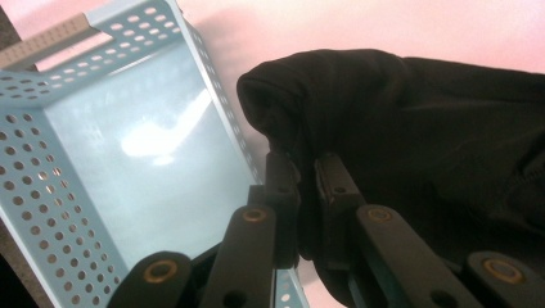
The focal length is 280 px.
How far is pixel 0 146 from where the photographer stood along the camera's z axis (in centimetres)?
24.2

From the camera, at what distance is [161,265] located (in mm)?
57

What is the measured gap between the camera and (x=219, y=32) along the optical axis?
27.6 cm

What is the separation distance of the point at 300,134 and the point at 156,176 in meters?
0.226

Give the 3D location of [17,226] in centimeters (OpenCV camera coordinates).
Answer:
(-21.3, 6.1, 23.2)

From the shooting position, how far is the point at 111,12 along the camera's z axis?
0.650 feet

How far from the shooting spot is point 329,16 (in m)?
0.270

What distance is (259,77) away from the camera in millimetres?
122

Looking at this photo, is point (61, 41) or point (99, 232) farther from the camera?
point (99, 232)

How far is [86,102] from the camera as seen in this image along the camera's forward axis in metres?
0.289

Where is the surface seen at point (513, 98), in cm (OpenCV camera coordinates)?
(16.6, -3.9, 19.1)

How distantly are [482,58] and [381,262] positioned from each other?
0.311 meters

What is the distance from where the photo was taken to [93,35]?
20.9 centimetres

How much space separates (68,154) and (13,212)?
8.3 centimetres

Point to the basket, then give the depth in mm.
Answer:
(134, 159), 300 mm

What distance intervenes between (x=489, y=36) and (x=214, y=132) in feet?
0.950

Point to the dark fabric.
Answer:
(400, 143)

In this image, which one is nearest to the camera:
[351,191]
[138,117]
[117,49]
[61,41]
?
[351,191]

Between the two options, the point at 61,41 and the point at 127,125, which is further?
the point at 127,125
